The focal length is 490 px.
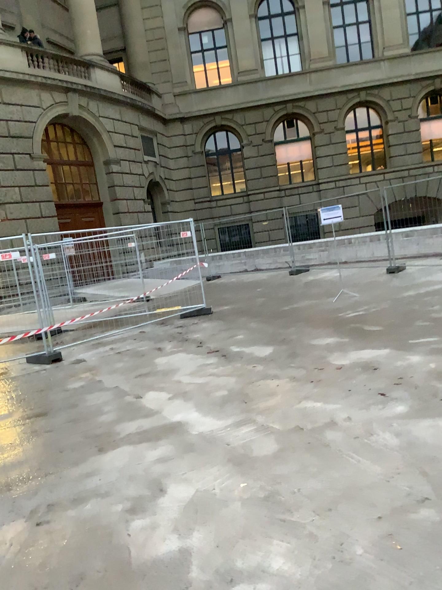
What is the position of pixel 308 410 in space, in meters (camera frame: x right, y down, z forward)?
(0.69, 0.95, 3.83)

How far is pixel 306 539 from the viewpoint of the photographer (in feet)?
7.30

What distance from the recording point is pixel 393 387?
13.1 ft

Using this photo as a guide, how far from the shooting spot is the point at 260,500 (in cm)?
263

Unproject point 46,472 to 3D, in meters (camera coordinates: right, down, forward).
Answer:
(-1.22, 1.29, 3.42)

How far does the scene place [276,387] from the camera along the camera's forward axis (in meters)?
4.53

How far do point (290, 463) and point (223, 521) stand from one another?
670 mm

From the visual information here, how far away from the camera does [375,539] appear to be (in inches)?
84.5

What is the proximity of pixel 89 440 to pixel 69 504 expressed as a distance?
100 centimetres

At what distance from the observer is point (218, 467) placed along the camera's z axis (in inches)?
121

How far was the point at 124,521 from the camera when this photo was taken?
261cm

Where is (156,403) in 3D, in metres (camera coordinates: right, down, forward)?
(-0.60, 1.08, 4.59)

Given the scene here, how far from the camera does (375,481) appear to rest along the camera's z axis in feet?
8.61

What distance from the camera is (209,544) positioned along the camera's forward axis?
2.31 m
